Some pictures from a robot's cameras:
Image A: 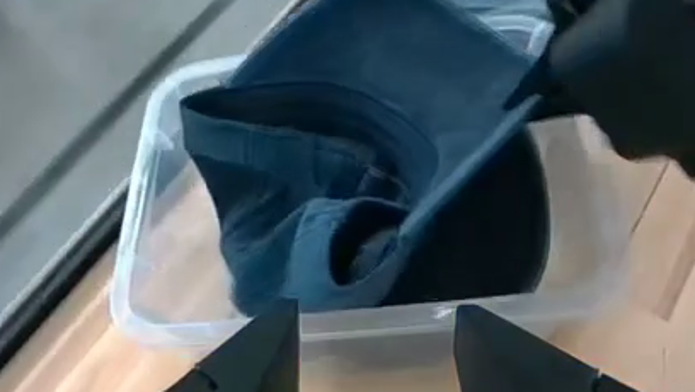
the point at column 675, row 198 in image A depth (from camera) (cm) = 41.6
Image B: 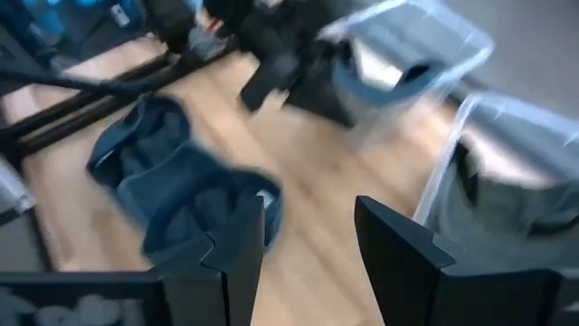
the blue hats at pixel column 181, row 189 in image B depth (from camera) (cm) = 48.3
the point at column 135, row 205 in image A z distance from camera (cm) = 30.8
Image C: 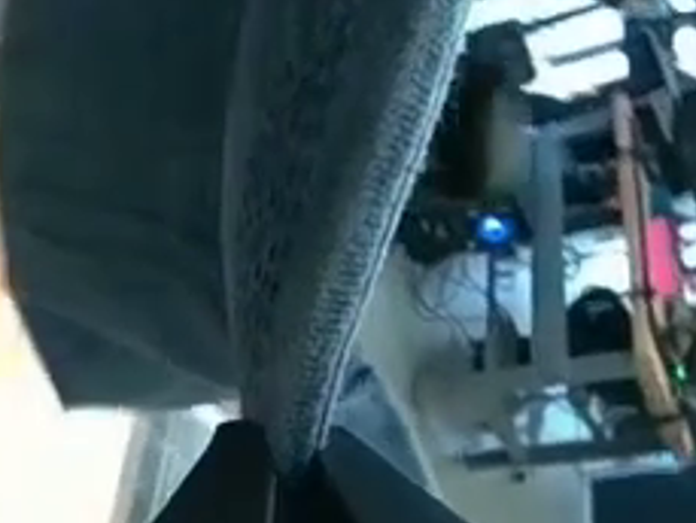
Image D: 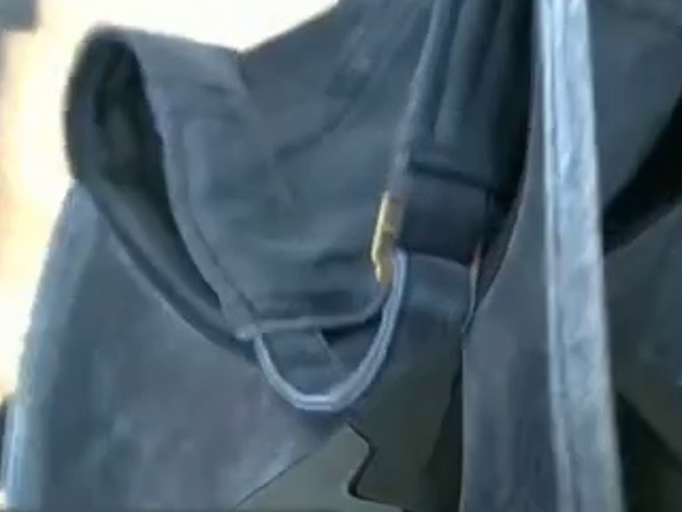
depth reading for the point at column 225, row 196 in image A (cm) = 33.9
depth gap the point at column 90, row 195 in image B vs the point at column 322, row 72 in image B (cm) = 19.8
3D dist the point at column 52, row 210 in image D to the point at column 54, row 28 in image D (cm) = 10.3
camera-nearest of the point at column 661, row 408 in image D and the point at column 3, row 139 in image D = point at column 661, row 408 in image D
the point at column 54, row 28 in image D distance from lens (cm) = 40.7
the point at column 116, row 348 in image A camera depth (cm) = 42.3
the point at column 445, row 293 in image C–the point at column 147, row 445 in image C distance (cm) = 313.6
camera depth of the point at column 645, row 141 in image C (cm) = 384.1
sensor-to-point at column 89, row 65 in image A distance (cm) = 202.0
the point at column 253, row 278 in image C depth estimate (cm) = 11.2
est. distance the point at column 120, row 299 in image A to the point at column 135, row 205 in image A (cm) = 5.8
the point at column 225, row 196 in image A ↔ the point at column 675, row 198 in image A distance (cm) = 32.9
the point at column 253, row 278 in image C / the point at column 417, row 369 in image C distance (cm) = 372.1
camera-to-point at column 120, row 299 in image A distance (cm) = 27.3
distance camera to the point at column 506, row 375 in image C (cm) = 362.7
